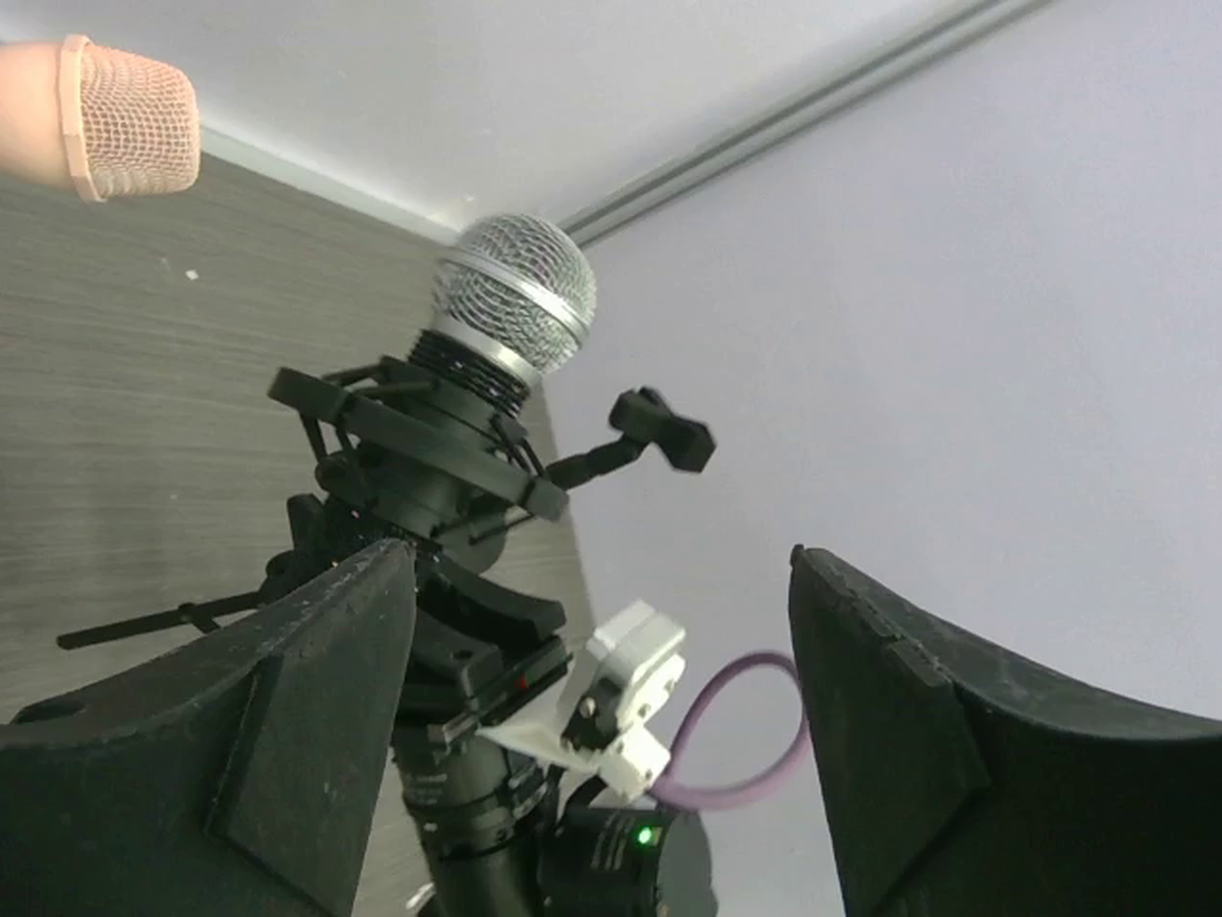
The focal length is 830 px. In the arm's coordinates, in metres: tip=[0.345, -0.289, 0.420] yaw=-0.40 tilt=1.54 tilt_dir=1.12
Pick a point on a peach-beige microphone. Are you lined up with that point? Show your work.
Peach-beige microphone: at (69, 113)
Spot straight below the gripper: left of the image
Gap right in the image ~ -0.087 m, ignoring height (the point only appears right of the landing spot because of the viewpoint)
Gap up in the image ~ 0.153 m
Image right, in the arm's axes = (cos(yaw), sin(yaw)) = (cos(-0.40), sin(-0.40)) = (0.921, -0.389)
Image up, in the arm's axes = (-sin(yaw), cos(yaw)) = (0.389, 0.921)
Move = gap right * image right + gap up * image up = -0.087 * (0.921, -0.389) + 0.153 * (0.389, 0.921) = (-0.021, 0.175) m
Target = tip + move = (0.345, -0.289) + (-0.021, 0.175) = (0.324, -0.114) m
Length of the move = sqrt((-0.021)**2 + 0.175**2) = 0.176 m
Lined up (within 0.02 m)? 0.176 >= 0.02, so no
